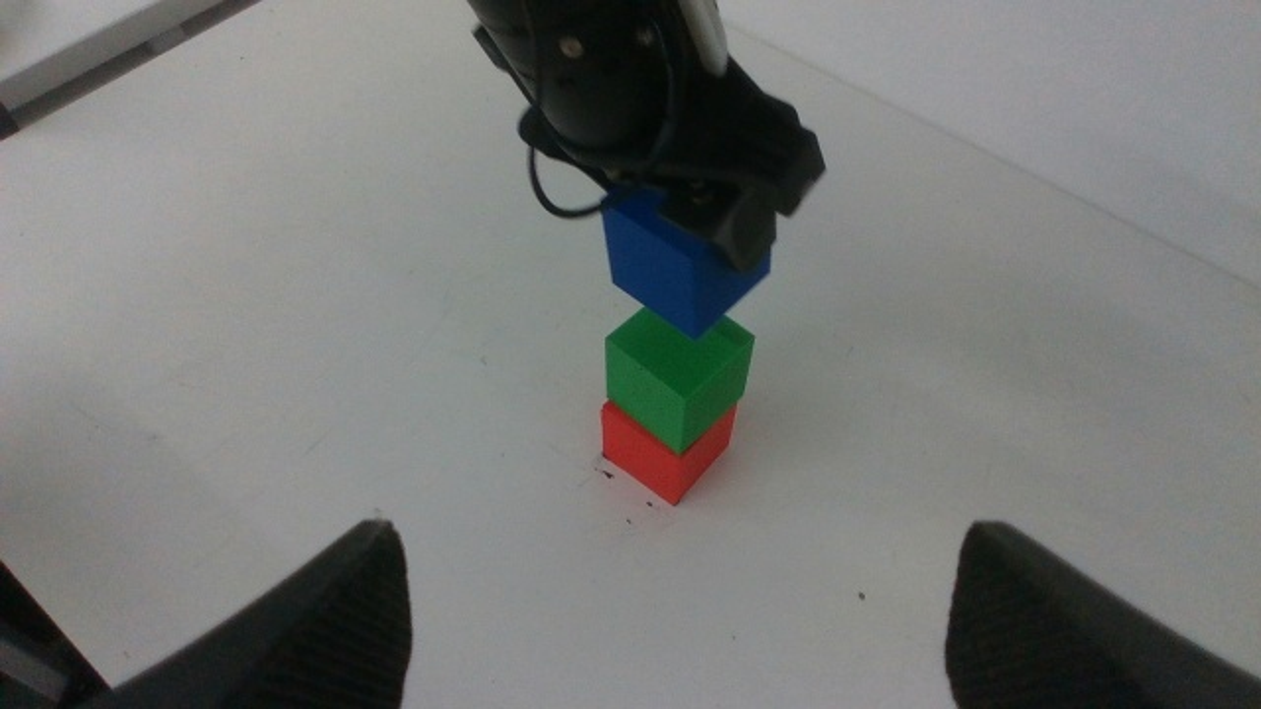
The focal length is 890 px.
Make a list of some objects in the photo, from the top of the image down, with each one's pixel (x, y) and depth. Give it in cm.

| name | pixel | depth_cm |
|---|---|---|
| green cube | [674, 385] | 38.8 |
| red cube | [627, 444] | 45.5 |

